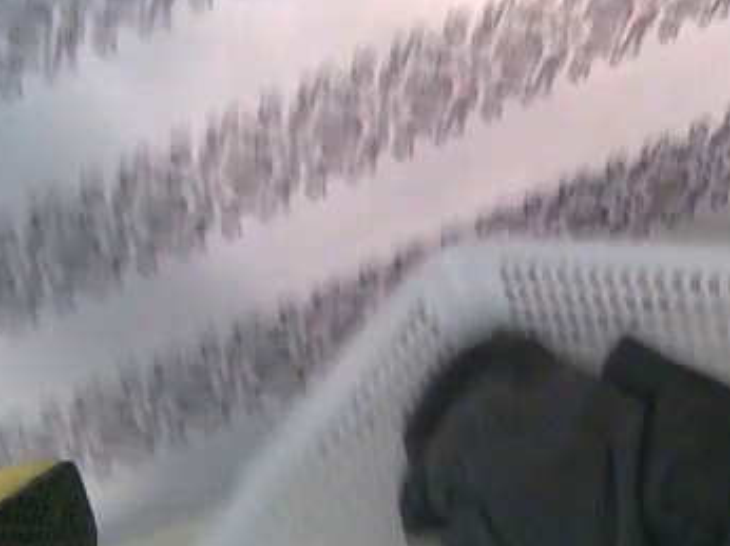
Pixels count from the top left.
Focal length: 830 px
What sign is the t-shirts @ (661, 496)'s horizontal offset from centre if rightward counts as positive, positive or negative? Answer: positive
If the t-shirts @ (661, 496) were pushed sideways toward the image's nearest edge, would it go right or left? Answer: right
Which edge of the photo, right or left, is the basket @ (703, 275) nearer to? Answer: right
